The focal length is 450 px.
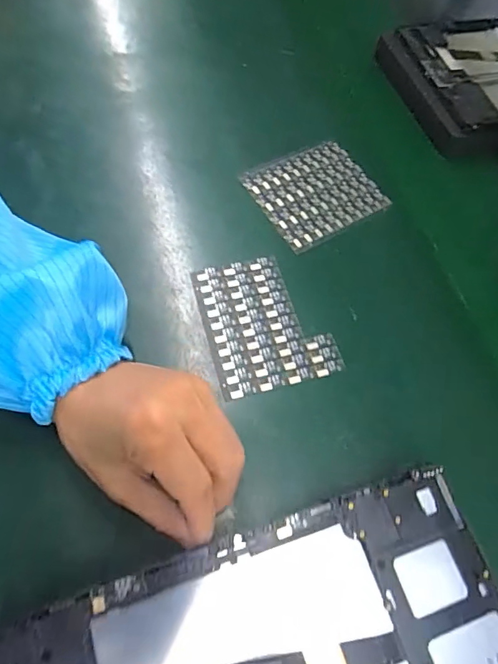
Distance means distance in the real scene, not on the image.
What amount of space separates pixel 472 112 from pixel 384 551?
375 millimetres

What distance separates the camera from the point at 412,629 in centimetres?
22.3

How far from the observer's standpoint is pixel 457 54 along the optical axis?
44.6 cm

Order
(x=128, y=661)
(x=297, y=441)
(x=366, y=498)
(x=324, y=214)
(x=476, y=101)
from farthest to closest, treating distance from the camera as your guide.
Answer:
(x=476, y=101), (x=324, y=214), (x=297, y=441), (x=366, y=498), (x=128, y=661)

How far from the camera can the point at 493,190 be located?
38.8 centimetres

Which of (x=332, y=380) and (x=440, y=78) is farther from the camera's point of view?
(x=440, y=78)

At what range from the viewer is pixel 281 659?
21.3 cm

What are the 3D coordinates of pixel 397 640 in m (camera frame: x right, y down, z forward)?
(0.072, 0.150, 0.220)

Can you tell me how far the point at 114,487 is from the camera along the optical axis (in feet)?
0.752

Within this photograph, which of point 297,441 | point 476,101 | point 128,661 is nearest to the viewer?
point 128,661

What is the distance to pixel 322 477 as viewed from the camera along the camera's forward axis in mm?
270

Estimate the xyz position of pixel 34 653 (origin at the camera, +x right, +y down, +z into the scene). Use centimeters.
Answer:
(-9.7, 14.5, 20.4)

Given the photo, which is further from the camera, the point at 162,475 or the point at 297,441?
the point at 297,441

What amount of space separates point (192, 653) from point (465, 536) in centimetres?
15.1

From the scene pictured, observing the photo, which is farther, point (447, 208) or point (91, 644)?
point (447, 208)

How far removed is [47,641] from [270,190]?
1.045 ft

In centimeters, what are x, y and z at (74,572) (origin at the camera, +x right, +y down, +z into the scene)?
(-9.4, 13.0, 24.5)

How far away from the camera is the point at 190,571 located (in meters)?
0.224

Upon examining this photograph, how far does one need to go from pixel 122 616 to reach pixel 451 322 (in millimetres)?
286

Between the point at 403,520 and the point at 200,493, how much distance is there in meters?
0.113

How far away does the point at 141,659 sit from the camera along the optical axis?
0.686 ft

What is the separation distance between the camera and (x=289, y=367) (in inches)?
11.87
